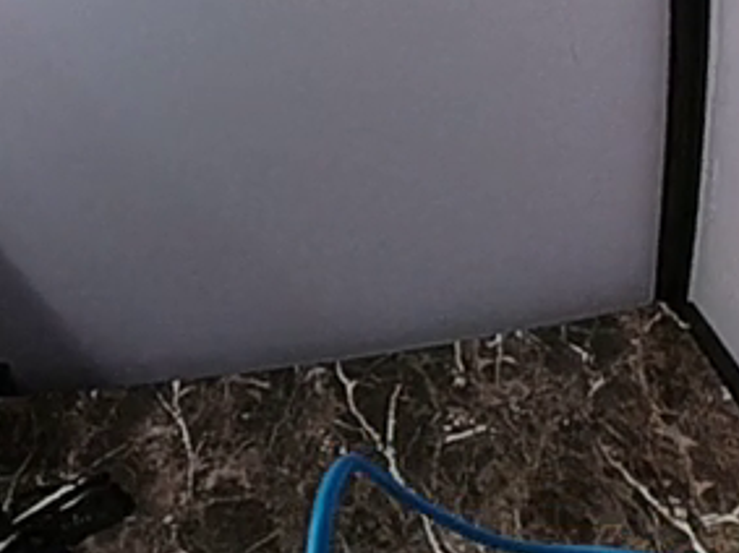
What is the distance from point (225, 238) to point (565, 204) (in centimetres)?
34.1

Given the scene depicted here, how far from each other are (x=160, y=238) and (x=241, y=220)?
0.267ft

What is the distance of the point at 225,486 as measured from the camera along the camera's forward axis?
75.4 centimetres

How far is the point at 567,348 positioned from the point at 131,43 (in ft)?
1.647

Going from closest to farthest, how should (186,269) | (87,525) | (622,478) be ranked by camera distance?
(87,525), (622,478), (186,269)

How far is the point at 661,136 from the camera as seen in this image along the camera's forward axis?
2.853 feet

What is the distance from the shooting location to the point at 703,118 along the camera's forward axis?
83.6 centimetres

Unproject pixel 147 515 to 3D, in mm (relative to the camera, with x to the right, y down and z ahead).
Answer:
(-184, 206, 728)

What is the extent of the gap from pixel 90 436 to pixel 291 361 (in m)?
0.234

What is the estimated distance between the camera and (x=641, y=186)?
896 mm

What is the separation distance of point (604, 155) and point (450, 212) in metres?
0.166

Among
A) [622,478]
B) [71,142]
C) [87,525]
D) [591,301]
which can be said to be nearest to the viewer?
[87,525]

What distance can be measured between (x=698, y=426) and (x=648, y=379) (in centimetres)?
7.7

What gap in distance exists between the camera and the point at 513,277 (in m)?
0.933

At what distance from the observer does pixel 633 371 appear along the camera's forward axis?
0.826 metres

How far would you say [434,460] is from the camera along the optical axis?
76.1cm

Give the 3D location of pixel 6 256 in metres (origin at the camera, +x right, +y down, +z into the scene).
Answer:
(-0.359, -0.013, 0.840)

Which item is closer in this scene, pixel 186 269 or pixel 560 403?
pixel 560 403

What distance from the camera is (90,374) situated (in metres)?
0.929

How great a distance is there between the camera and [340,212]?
0.861 metres

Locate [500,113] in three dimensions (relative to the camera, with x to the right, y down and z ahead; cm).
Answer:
(12.4, -15.2, 82.8)

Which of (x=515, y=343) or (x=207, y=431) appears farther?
(x=515, y=343)

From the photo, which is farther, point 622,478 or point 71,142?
point 71,142
